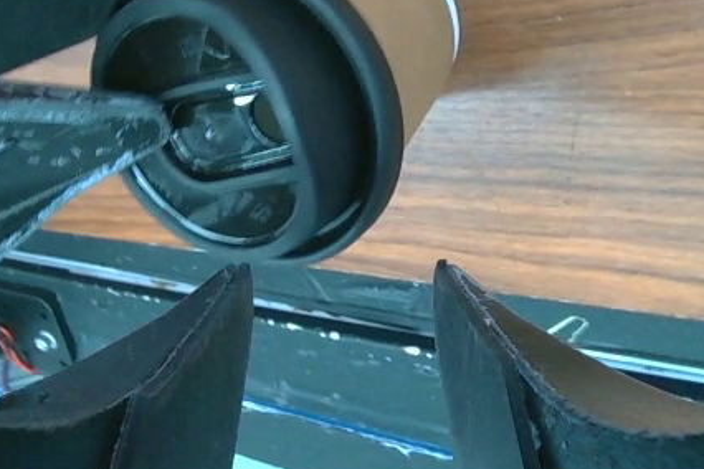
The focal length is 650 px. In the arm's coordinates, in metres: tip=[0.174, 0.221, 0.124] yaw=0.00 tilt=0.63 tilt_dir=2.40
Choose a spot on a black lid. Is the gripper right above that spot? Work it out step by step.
Black lid: at (276, 165)
Spot straight below the gripper: (493, 123)
Gap right in the image ≈ -0.021 m
Gap up in the image ≈ 0.021 m (measured in the arm's xy plane; from this camera angle, the point appears below the landing spot)
Image right, in the arm's axes = (cos(yaw), sin(yaw)) = (cos(0.00), sin(0.00)) = (1.000, 0.000)
Image up, in the arm's axes = (-sin(yaw), cos(yaw)) = (0.000, 1.000)
Move = gap right × image right + gap up × image up = -0.021 × (1.000, 0.000) + 0.021 × (0.000, 1.000) = (-0.021, 0.021) m
Target = tip + move = (0.174, 0.221) + (-0.021, 0.021) = (0.153, 0.242) m
Length of the move = √((-0.021)² + 0.021²) = 0.030 m
Lined up (within 0.02 m)? 0.030 ≥ 0.02, so no
